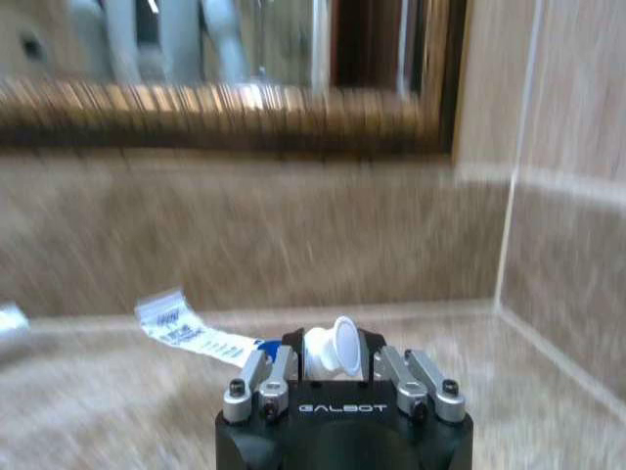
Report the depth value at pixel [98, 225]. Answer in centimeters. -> Roughly 31.5 centimeters.
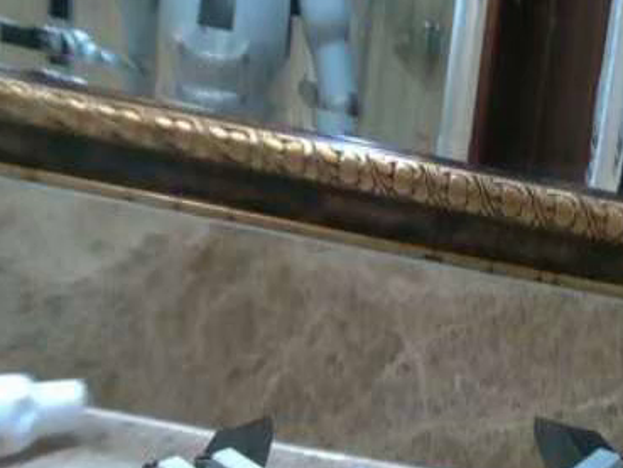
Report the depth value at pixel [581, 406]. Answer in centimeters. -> Roughly 40.2 centimeters.
